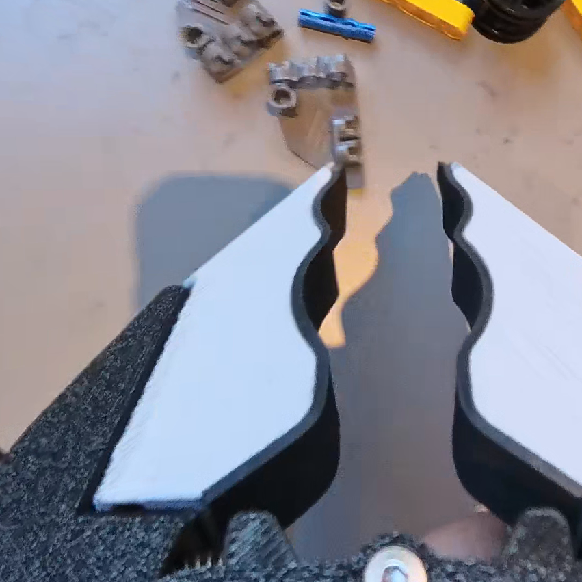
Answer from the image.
Q: Find the depth of the surface at 181,297. Use centimeters.
A: 9.8 cm.
Q: Find the depth of the surface at 201,53. Use centimeters.
A: 16.0 cm.
Q: Find the depth of the surface at 50,470. Use centimeters.
A: 7.5 cm.
Q: Find the depth of the surface at 539,493. Use centimeters.
A: 6.5 cm.
Q: Find the depth of the surface at 364,157. Use centimeters.
A: 16.8 cm.
Q: Find the depth of the surface at 566,301. Use centimeters.
A: 8.5 cm.
Q: Determine the distance from the surface at 119,104 to the surface at 566,301. Use centimeters.
A: 14.0 cm.
